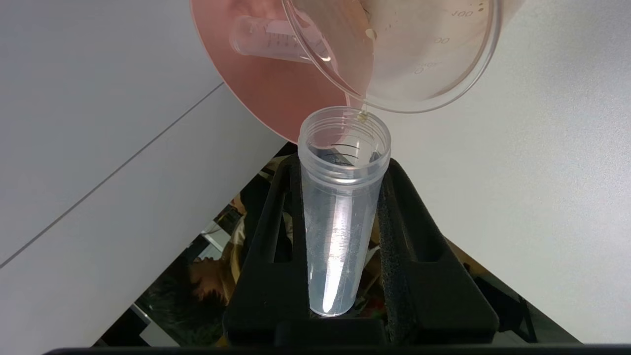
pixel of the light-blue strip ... Not in this picture
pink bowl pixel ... 276,93
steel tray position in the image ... Not in frame
